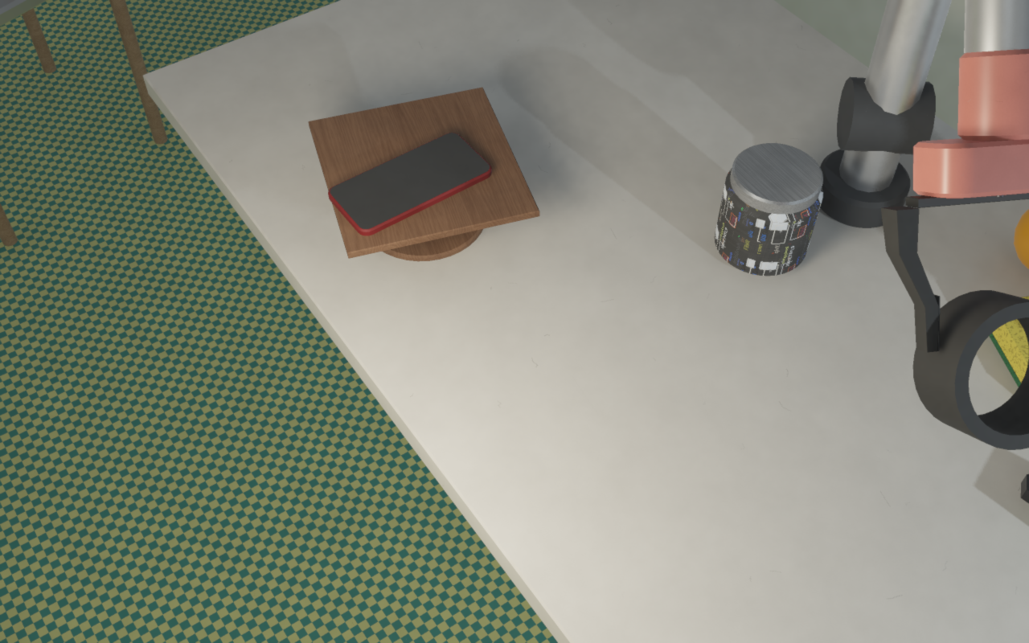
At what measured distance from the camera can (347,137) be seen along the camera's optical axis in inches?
43.33

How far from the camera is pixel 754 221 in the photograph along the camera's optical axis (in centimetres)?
102.6

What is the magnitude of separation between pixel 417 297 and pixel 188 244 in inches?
51.01

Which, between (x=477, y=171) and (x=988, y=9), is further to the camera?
(x=477, y=171)

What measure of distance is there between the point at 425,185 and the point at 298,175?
0.611ft

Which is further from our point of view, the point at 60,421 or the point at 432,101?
the point at 60,421

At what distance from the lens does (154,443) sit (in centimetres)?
193.6

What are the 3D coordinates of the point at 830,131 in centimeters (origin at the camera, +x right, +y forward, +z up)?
(33.6, 121.4, 20.3)

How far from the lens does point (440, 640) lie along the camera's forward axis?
1713 mm

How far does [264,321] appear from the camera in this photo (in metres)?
2.11

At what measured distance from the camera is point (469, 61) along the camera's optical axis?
1287mm

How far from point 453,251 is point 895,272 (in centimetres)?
42.3

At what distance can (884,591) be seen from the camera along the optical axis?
87.6 centimetres

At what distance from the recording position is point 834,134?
121.0cm

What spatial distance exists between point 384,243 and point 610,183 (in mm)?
271

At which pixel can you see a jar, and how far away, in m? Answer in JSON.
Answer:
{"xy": [768, 209], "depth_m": 1.013}

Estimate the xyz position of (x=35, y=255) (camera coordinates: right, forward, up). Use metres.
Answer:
(-0.930, 2.212, 0.129)

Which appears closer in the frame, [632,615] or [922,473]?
[632,615]
